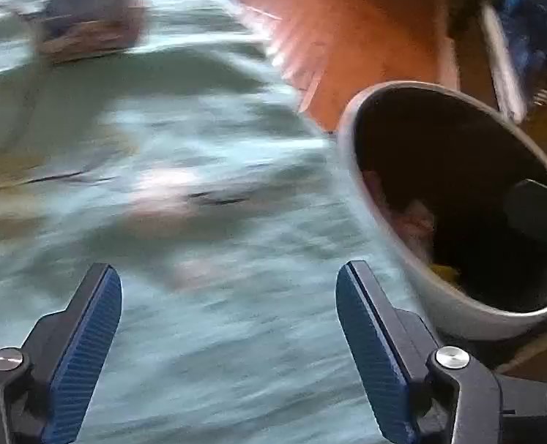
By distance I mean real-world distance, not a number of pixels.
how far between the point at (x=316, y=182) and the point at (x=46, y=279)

Around 12.8 cm

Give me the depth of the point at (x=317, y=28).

Around 128.0 cm

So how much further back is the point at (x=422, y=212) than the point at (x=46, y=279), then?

Around 25.7 cm

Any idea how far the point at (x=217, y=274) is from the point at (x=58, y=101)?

Around 11.8 cm

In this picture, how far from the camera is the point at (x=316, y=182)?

Around 21.5 cm

